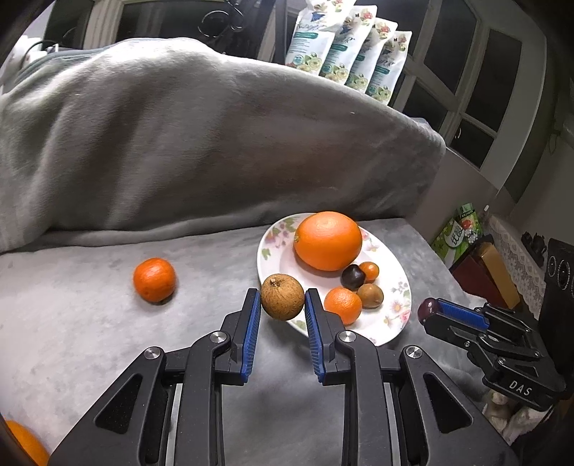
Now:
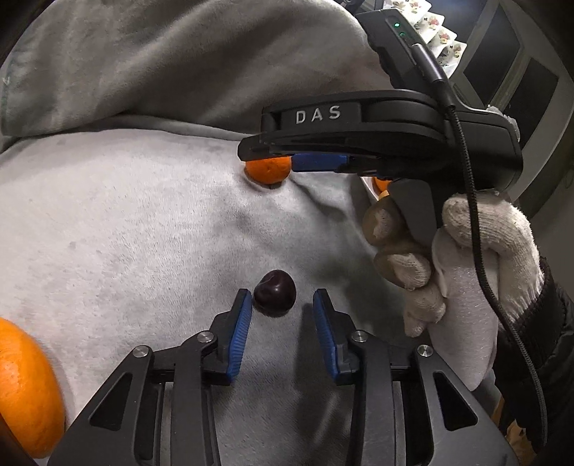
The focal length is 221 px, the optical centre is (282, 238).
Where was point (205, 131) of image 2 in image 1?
[111, 237]
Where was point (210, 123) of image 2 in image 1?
[114, 227]
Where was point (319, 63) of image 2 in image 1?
[187, 138]
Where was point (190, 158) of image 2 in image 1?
[95, 281]
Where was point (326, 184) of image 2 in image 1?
[227, 278]
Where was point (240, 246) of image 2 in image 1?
hidden
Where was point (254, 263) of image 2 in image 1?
hidden
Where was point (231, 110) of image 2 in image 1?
[127, 213]
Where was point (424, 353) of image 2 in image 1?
on the gripper
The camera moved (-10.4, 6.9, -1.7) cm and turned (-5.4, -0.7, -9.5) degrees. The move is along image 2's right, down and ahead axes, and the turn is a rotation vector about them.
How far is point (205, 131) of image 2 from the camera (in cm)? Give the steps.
In image 1: (111, 237)
Lens distortion: too large to triangulate
Depth by eye ≈ 21.5 cm
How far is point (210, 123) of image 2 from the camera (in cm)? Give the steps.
In image 1: (114, 227)
Lens distortion: too large to triangulate
Depth by eye ≈ 22.0 cm
